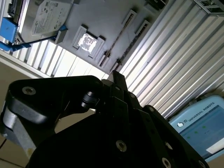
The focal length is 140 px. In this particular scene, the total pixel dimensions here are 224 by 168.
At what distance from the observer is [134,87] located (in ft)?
1.28

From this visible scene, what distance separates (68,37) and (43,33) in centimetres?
8.2

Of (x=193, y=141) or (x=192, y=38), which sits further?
(x=193, y=141)

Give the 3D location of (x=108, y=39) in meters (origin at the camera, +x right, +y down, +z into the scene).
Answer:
(-0.008, -0.105, 0.323)

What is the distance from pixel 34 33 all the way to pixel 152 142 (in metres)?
0.24

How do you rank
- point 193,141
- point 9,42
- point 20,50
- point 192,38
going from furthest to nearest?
point 193,141 → point 20,50 → point 192,38 → point 9,42

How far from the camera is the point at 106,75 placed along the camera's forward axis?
37.7cm

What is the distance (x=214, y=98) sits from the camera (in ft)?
1.14

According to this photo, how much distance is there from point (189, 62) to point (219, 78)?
3.80 inches

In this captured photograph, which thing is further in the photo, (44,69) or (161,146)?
(44,69)

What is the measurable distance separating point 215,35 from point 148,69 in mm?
167

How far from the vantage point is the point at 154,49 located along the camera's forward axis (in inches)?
13.24

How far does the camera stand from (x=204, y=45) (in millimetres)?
324

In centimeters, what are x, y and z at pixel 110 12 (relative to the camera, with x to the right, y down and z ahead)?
(-0.3, -15.4, 29.8)

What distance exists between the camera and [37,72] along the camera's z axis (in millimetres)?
389

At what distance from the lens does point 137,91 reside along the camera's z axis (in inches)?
15.52

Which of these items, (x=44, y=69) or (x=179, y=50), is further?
(x=44, y=69)

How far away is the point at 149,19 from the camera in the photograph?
0.30m

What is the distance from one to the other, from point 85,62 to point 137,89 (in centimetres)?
15.9

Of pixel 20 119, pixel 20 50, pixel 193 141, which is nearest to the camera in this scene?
pixel 20 119

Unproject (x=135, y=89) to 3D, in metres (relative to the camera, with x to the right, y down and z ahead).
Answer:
(0.067, 0.017, 0.392)

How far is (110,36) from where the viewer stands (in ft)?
1.05

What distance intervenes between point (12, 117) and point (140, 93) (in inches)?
13.84
